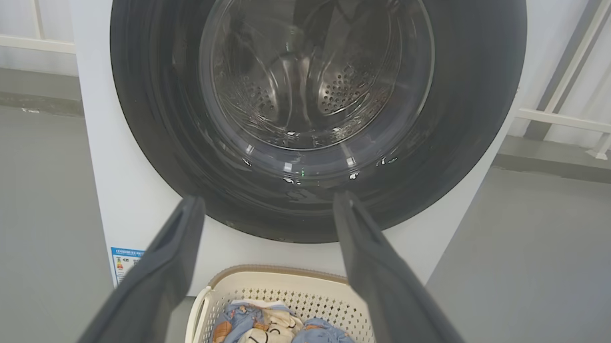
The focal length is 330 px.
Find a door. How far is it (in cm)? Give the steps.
Position in the image: (479, 64)
Endpoints: (113, 77), (520, 77)
Apparent size = 520 - 113 = 407 px
Real size ≈ 46.8 cm
Distance from the camera = focal length · real size / apparent size = 330 · 46.8 / 407 = 37.9 cm
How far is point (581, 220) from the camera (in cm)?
106.7
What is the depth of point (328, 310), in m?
0.576
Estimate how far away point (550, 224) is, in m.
1.021
